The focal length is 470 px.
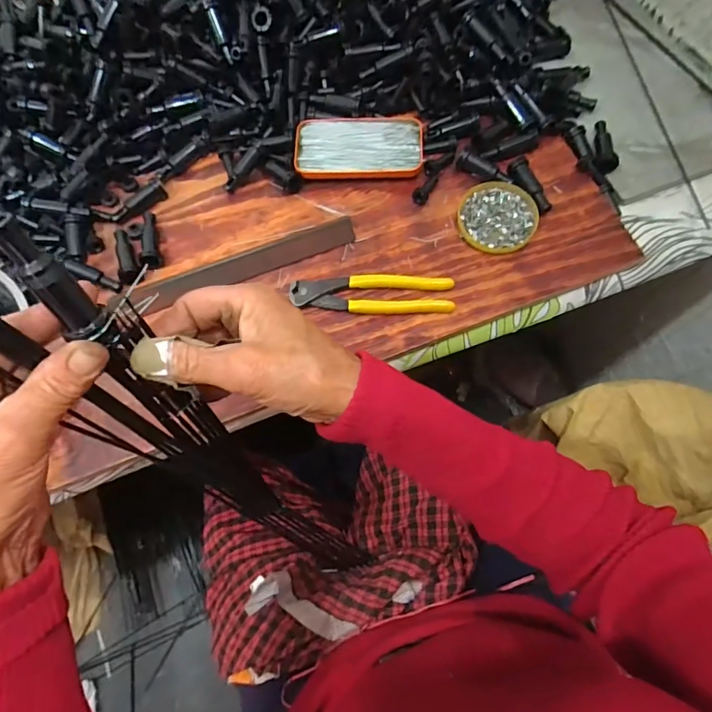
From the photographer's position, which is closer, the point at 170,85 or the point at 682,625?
the point at 682,625

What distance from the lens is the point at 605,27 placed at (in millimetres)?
609

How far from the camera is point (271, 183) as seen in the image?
55.1 cm

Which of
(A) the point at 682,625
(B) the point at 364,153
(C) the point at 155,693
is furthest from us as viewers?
(C) the point at 155,693

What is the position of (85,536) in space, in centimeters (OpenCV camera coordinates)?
(-57.5, 38.4, 100.2)

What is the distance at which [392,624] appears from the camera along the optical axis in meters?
0.486

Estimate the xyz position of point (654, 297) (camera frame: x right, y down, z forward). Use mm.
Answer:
(525, -103, 828)

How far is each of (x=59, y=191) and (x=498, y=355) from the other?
0.995 m

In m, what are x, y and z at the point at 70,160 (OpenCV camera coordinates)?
(-0.331, -0.227, 0.546)

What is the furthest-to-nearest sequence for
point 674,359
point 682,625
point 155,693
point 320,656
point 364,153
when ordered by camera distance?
point 155,693
point 674,359
point 364,153
point 320,656
point 682,625

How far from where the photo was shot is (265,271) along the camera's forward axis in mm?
513

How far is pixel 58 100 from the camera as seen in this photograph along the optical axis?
532 mm

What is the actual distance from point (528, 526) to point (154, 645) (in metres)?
1.096

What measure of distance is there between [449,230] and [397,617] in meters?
0.418

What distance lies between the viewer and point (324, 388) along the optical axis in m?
0.253

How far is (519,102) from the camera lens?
537 millimetres

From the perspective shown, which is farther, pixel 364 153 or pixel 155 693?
pixel 155 693

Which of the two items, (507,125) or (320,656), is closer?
(320,656)

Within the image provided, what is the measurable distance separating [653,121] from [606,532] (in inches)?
20.25

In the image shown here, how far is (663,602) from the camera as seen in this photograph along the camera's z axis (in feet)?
0.845

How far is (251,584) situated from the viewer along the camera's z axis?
1.787ft

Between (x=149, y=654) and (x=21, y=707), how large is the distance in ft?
3.284

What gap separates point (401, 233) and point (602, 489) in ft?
1.080
